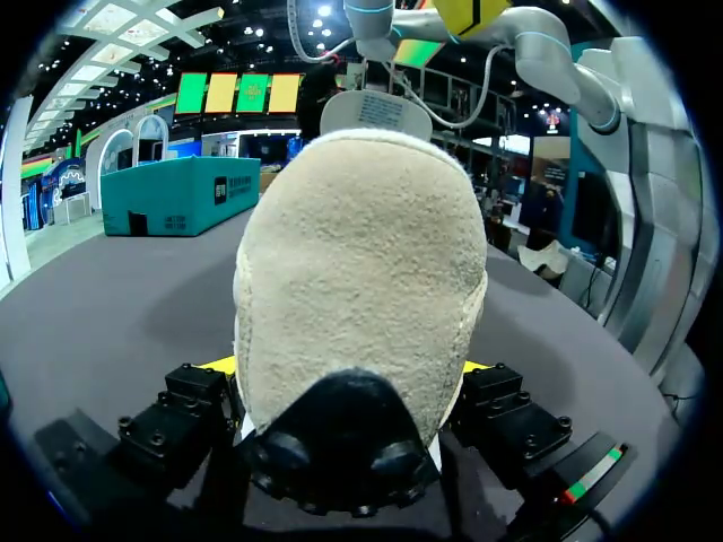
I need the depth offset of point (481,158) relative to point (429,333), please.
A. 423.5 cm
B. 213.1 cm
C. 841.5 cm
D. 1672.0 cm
B
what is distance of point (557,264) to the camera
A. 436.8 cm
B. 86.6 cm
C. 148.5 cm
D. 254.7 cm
C
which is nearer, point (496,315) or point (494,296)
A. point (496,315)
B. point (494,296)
A
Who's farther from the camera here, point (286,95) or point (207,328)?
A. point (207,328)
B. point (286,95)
B
